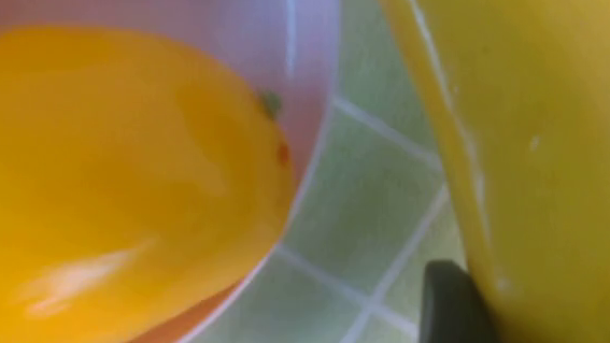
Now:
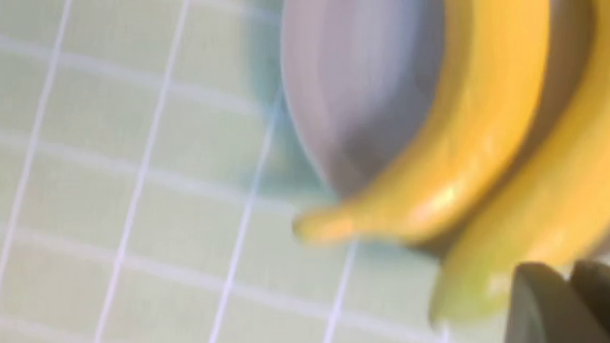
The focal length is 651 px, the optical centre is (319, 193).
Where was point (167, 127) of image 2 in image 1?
out of view
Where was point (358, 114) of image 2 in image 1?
out of view
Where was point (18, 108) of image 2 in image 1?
out of view
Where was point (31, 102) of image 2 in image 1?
out of view
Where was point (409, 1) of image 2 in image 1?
out of view
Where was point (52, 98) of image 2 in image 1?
out of view
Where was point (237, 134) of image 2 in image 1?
out of view
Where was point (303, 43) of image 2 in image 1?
out of view
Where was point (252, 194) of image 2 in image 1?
out of view
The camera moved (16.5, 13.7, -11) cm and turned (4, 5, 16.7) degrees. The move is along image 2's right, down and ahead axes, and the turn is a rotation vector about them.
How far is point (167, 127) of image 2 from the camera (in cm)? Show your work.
Match in image 1: out of view, so can't triangulate
Depth by eye: about 28.6 cm
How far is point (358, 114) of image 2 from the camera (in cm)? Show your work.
Match in image 1: out of view, so can't triangulate
Depth by eye: about 28.3 cm
